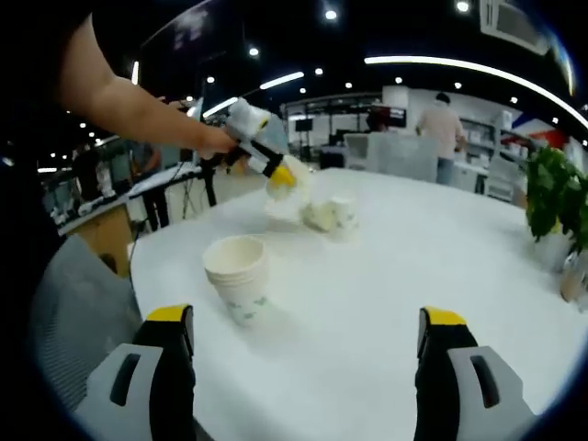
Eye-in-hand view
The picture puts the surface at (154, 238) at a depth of 45.7 centimetres.
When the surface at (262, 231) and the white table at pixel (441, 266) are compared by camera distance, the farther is the surface at (262, 231).
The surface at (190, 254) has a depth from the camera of 38.0 centimetres.
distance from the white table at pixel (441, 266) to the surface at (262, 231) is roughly 40.2 centimetres
